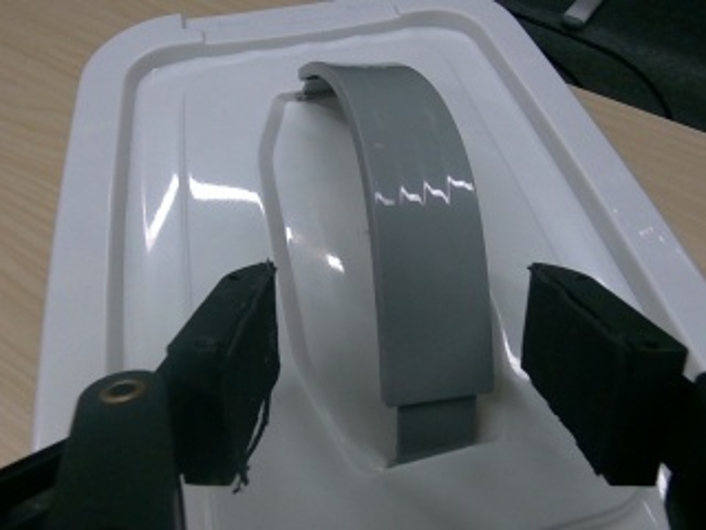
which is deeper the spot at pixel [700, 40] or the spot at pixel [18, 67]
The spot at pixel [700, 40]
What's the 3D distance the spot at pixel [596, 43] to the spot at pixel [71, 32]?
Approximately 146.1 centimeters
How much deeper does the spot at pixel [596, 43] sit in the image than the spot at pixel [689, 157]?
Approximately 107.3 centimeters
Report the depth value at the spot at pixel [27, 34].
Approximately 41.1 centimeters
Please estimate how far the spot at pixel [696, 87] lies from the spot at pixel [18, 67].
Approximately 156.1 centimeters
